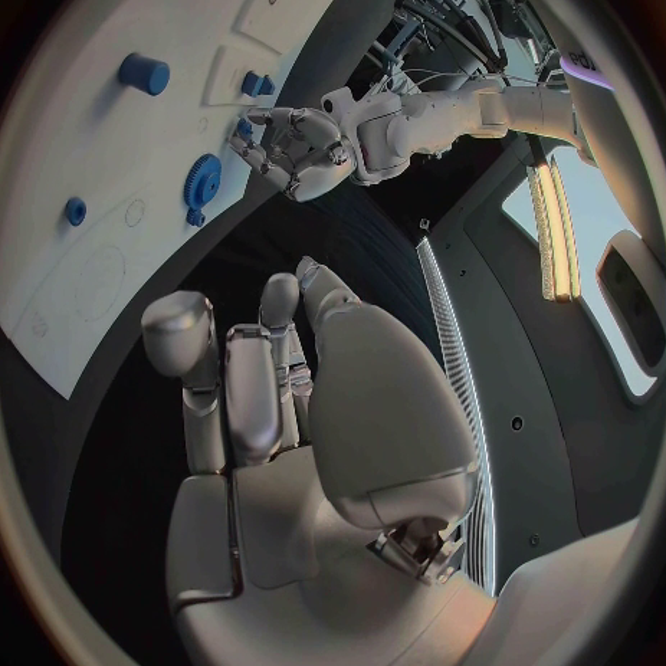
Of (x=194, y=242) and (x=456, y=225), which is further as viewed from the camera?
(x=456, y=225)

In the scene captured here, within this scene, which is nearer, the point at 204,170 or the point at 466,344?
the point at 204,170

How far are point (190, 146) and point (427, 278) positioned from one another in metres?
2.596

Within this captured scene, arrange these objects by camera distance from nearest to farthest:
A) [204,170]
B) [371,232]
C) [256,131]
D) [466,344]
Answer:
[204,170], [256,131], [466,344], [371,232]

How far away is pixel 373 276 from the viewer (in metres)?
1.494

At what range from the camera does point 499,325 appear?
1266mm

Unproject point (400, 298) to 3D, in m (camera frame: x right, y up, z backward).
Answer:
(0.594, 0.242, -1.628)

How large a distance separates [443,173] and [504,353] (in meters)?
2.204

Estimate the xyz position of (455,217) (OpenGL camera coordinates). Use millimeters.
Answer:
(1719, 1288, -2218)

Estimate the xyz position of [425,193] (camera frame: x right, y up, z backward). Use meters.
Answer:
(1.356, 1.637, -2.374)

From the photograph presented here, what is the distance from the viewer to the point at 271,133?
27.6 centimetres

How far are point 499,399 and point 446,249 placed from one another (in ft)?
5.509

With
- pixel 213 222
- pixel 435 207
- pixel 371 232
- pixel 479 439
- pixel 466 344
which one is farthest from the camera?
pixel 435 207

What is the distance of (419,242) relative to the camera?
108.06 inches

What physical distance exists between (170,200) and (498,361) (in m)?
1.826

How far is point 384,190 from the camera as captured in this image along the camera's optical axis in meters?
2.455

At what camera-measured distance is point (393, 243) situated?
2140 mm

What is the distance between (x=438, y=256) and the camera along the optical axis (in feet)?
7.449

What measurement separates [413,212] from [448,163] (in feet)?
2.632

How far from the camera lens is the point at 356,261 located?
143.1 cm

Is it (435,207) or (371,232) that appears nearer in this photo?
(371,232)

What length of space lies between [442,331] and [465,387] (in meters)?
0.581

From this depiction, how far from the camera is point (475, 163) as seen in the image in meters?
1.927
